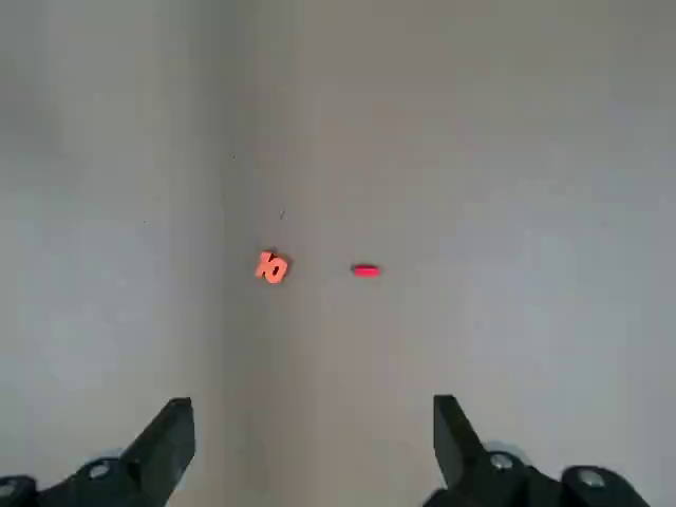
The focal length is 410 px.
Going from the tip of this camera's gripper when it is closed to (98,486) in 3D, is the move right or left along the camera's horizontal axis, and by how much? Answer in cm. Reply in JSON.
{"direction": "left", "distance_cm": 4.5}

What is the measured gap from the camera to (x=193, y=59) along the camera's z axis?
1.748ft

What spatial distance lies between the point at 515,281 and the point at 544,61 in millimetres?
296

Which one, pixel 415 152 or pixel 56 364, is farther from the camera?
pixel 56 364

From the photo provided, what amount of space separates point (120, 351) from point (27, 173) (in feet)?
0.91

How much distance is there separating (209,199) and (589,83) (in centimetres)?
53.2

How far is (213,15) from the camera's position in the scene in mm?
524

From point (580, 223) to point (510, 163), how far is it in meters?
0.13

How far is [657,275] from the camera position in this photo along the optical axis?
22.81 inches

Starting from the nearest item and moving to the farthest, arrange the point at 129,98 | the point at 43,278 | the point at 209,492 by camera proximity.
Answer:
the point at 129,98, the point at 43,278, the point at 209,492

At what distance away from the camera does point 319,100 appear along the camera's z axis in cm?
54.1

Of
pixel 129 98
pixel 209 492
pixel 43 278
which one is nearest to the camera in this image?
pixel 129 98

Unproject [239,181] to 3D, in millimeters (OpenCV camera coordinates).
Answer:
(-137, -102, 559)

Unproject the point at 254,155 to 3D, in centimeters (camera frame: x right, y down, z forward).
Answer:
(-11.6, -13.5, 55.3)

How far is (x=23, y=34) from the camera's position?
528 mm

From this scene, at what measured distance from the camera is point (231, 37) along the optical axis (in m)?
0.53

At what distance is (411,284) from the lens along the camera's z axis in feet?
1.91

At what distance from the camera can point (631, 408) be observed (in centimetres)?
61.3

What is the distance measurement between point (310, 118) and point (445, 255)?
0.864 ft

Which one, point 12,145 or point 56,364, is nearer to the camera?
point 12,145

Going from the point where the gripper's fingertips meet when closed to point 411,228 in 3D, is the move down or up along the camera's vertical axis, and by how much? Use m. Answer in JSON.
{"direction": "up", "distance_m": 0.092}

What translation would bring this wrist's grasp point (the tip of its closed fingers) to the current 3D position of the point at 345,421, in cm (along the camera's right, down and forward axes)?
(1.8, 19.8, 46.3)

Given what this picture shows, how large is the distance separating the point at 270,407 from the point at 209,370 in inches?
4.21

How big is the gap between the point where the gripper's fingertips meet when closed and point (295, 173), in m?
0.44

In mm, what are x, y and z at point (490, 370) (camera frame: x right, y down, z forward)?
(224, 170, 604)

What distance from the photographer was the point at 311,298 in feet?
1.93

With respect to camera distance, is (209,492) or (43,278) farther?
(209,492)
